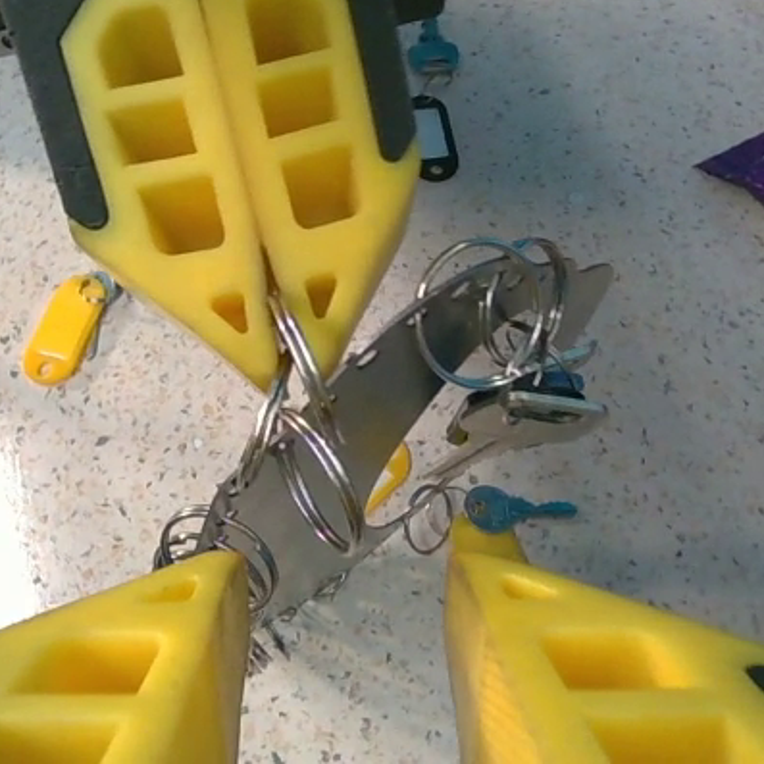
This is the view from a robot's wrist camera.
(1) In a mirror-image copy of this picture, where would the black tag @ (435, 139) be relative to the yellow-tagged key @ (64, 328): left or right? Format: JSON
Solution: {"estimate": "left"}
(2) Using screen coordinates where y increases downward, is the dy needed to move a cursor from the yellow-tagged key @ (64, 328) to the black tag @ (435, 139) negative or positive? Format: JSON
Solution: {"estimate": "negative"}
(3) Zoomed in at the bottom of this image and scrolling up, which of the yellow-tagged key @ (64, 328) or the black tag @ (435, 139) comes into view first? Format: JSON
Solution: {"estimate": "the yellow-tagged key"}
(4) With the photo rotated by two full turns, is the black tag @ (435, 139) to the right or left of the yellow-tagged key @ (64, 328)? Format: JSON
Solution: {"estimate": "right"}
